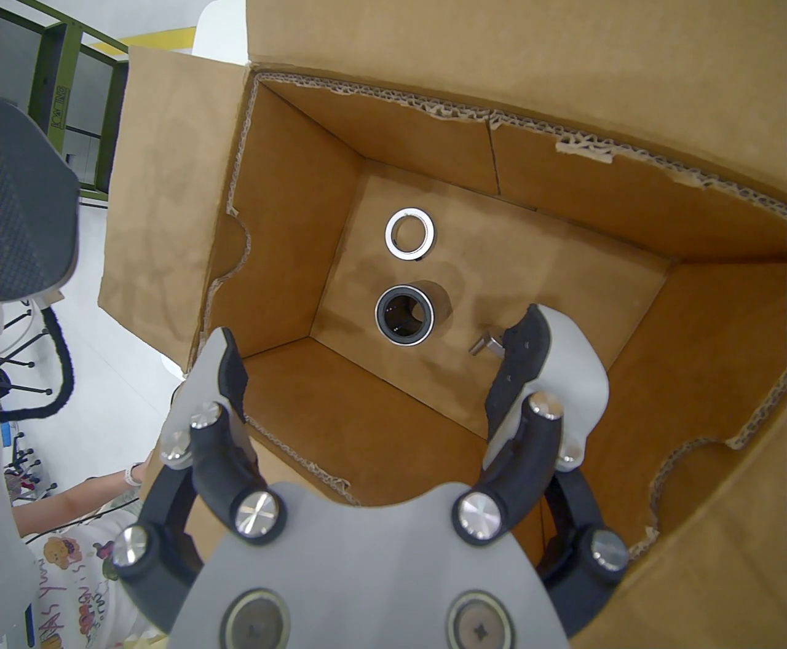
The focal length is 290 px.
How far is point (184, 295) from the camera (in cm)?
22.0
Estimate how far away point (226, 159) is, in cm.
18.3
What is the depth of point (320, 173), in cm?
25.4
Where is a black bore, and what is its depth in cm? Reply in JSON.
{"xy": [404, 316], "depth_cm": 27.2}
